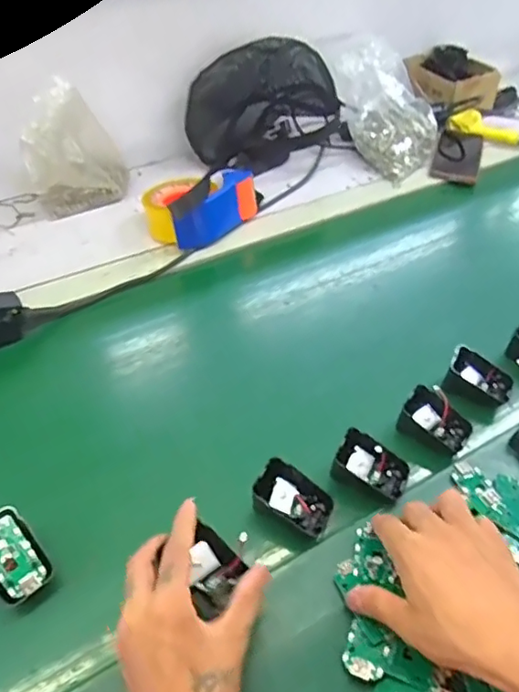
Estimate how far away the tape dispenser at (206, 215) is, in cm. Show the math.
Opposite edges: (146, 224), (262, 197)
Real span ≈ 16.6 cm
Apparent span = √((262 - 146)² + (224 - 197)²) = 119 px
Focal length ≈ 550 px
Distance from the camera = focal length · real span / apparent span = 550 · 16.6 / 119 = 76.7 cm
